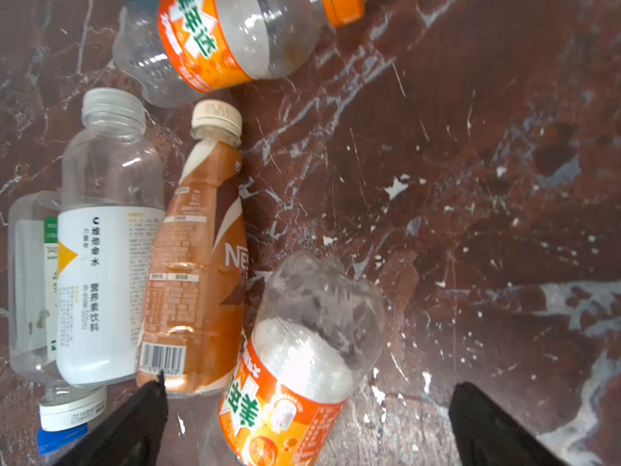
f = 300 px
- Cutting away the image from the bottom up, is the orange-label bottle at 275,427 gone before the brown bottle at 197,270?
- Yes
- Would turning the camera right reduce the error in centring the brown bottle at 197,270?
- No
